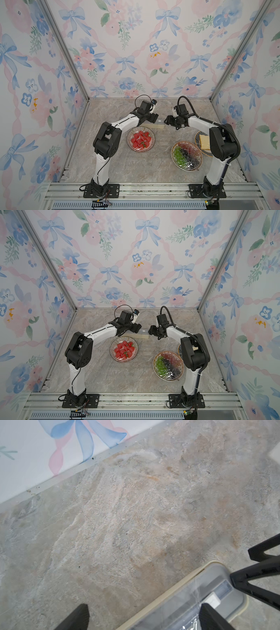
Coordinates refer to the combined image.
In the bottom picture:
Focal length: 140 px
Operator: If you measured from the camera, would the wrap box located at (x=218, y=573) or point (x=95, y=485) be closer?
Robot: the wrap box located at (x=218, y=573)
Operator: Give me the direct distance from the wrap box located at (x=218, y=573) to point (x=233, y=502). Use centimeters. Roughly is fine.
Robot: around 17 cm
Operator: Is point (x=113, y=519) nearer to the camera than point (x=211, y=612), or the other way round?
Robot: point (x=211, y=612)
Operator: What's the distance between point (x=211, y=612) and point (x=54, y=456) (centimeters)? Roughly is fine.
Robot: around 34 cm
